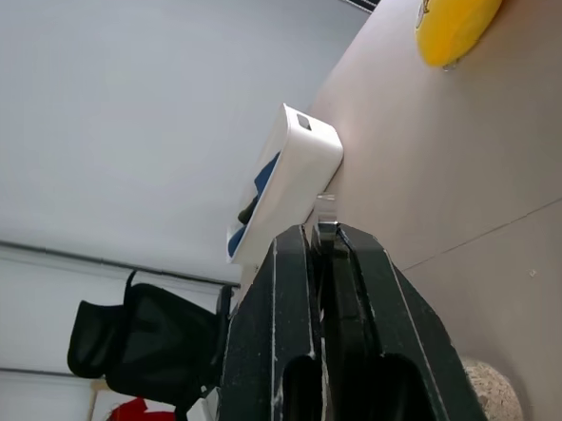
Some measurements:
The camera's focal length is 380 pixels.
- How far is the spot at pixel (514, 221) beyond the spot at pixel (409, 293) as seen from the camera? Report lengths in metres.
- approx. 0.168m
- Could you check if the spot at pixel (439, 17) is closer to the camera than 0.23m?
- nope
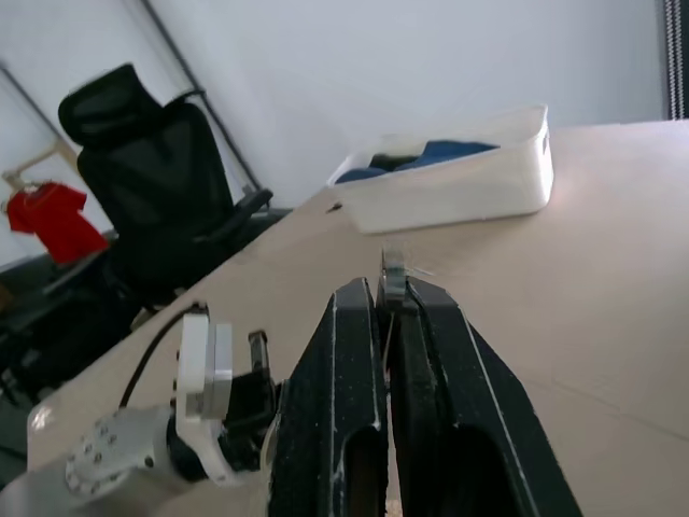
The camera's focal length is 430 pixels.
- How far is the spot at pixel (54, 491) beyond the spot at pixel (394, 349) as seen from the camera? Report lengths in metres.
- approx. 0.177m
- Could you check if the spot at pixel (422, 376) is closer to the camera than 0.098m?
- yep
